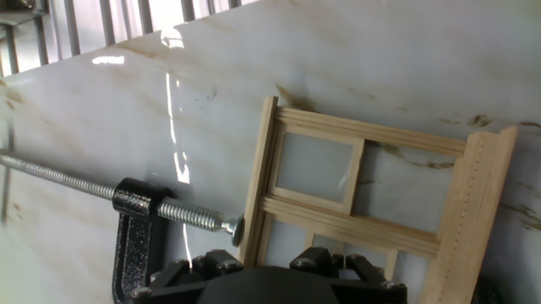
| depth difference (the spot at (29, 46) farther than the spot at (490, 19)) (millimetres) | 141 |
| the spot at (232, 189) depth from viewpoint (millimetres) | 292 |
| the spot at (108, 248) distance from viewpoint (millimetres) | 341 |
